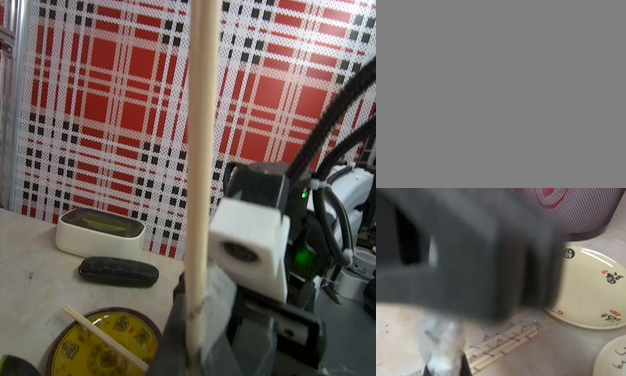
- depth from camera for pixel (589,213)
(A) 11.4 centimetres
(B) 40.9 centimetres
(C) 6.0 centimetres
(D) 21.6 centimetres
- B
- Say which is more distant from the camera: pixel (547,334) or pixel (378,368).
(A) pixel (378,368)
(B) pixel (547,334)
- B
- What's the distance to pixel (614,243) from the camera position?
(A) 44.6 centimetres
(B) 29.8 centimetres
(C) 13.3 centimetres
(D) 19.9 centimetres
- A
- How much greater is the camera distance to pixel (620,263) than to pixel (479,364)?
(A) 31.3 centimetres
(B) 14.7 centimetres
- B
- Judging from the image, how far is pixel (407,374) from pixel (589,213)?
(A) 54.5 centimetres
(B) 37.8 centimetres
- B
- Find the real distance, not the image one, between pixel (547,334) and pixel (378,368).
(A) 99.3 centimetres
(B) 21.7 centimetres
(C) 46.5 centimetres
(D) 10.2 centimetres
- B
